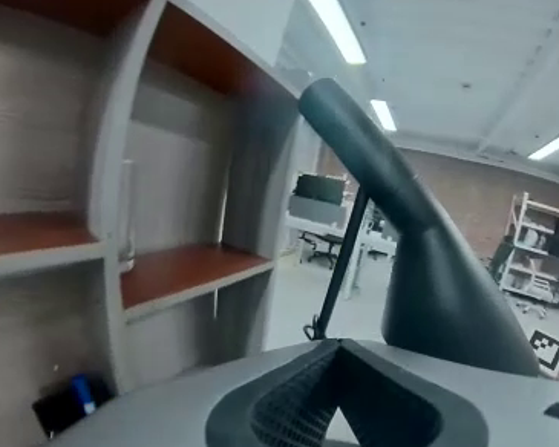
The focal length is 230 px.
What is the depth value of the spot at (385, 166)? Reply in plain English.
Answer: About 16.4cm from the camera.
what depth is the spot at (147, 83) at
Reply in plain English.
Answer: Approximately 27.8cm.
Please compute the straight-line distance between the spot at (238, 81) and the spot at (147, 83). Reply in plain English.
Answer: Best guess: 12.3cm.
How far does the spot at (529, 106) lie from the point of view of this shot? Reply in plain English.
Answer: Looks like 171.0cm.
Work out how far the spot at (429, 143) is from the spot at (529, 106). Reply in plain English.
Answer: Around 206.2cm.
The spot at (294, 432) or the spot at (429, 143): which one is nearer the camera? Reply in plain English.
Answer: That's the spot at (294, 432).
